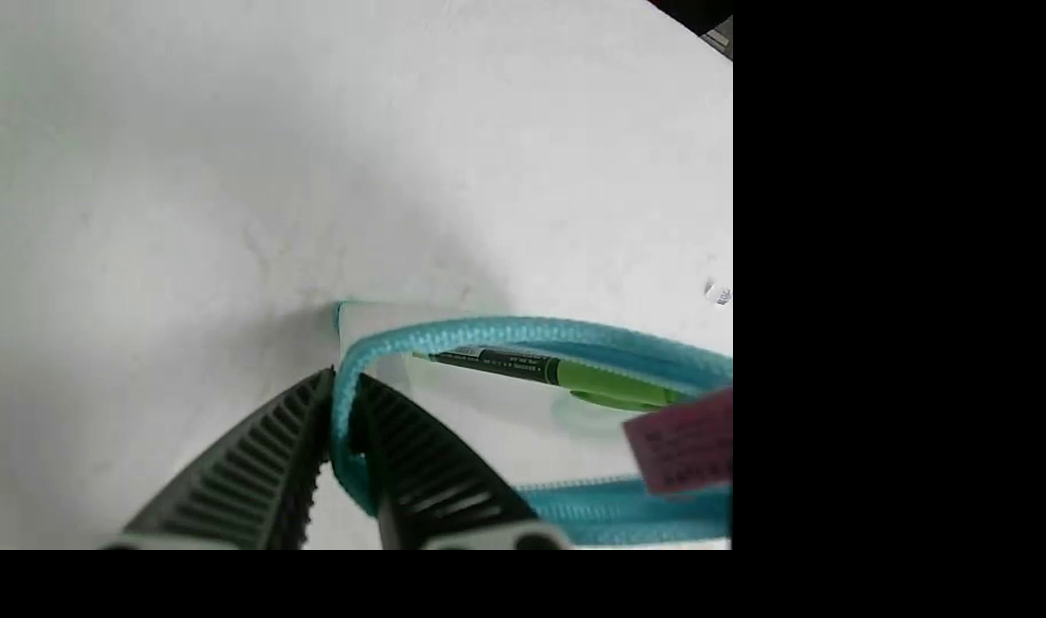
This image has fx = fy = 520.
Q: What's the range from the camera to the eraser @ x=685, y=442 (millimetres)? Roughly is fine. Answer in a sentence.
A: That's 96 millimetres.
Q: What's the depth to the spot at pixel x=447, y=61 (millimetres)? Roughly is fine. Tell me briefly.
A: Around 328 millimetres.
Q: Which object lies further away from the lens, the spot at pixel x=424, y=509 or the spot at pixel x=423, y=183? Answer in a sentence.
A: That's the spot at pixel x=423, y=183.
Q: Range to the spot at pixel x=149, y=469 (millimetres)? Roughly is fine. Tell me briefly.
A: Depth: 276 millimetres.
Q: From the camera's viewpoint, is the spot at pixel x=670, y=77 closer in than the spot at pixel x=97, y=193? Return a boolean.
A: False
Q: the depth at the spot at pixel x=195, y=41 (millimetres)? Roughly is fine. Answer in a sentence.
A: It's about 302 millimetres away.
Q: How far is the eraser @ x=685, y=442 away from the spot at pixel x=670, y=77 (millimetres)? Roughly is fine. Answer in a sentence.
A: It's about 342 millimetres.
